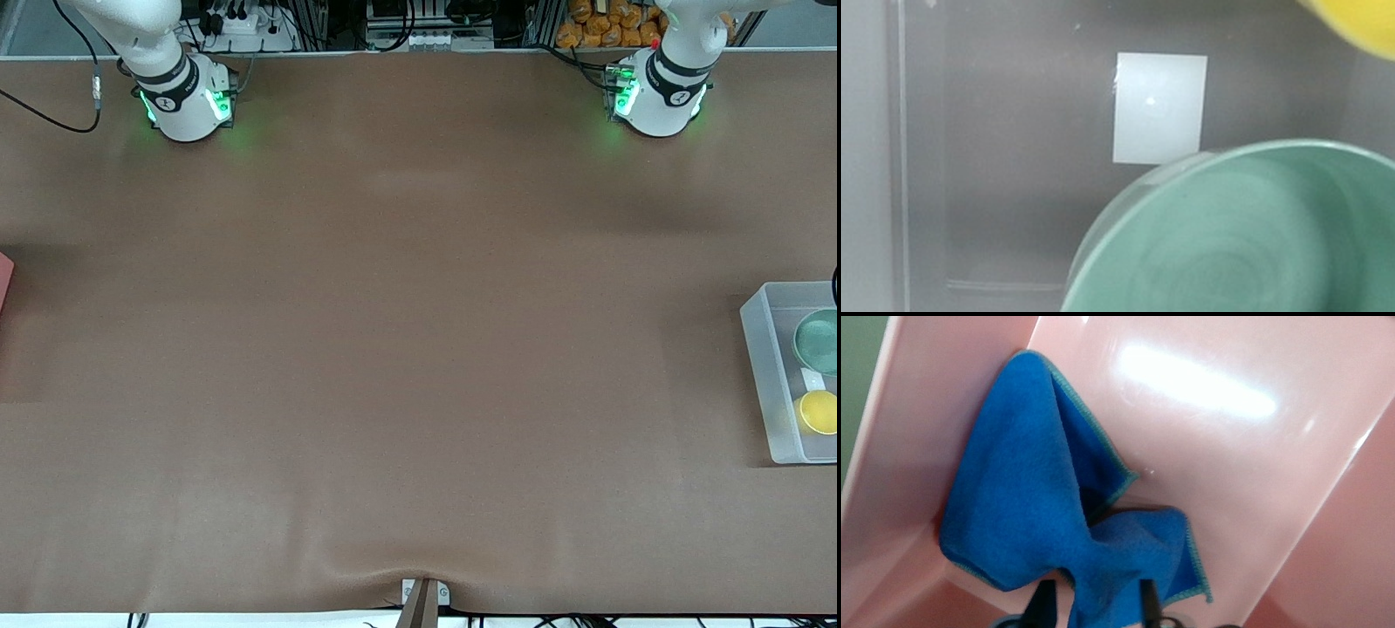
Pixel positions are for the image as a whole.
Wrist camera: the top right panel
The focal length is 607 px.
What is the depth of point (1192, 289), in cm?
20.1
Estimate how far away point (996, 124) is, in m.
0.25
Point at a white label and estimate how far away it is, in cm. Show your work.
Pixel: (1158, 106)
Edge pixels: (1114, 107), (1203, 110)
Size in pixels = √((1203 - 1114)² + (110 - 107)²) = 89 px
Real size ≈ 3.6 cm
Depth = focal length × real size / size in pixels = 607 × 3.6 / 89 = 24.6 cm
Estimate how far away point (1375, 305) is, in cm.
18.8
